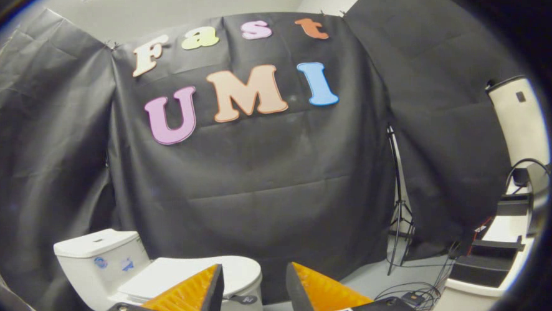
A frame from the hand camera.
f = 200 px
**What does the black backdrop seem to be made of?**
Fabric

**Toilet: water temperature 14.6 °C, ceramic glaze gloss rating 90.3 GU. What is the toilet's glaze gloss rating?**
90.3 GU

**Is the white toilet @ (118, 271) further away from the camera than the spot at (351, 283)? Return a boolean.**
False

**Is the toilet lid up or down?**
Down

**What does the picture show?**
A wide-angle view from a gripper with orange fingers, facing a white toilet in front of black drapes with colourful letters spelling "Fast UMI".

